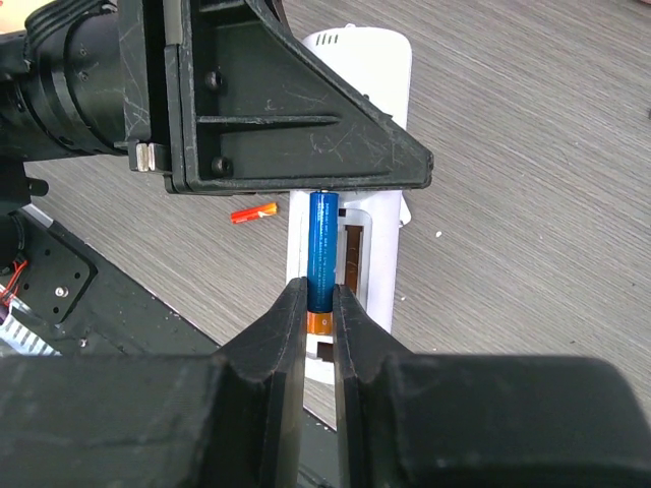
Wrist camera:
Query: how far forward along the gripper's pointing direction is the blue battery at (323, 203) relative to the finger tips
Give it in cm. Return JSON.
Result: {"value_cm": 1.8}
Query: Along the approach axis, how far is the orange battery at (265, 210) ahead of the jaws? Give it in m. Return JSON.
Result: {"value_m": 0.163}
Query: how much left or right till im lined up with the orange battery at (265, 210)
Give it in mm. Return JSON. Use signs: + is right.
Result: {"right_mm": -51}
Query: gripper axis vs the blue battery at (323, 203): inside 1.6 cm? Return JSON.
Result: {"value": false}
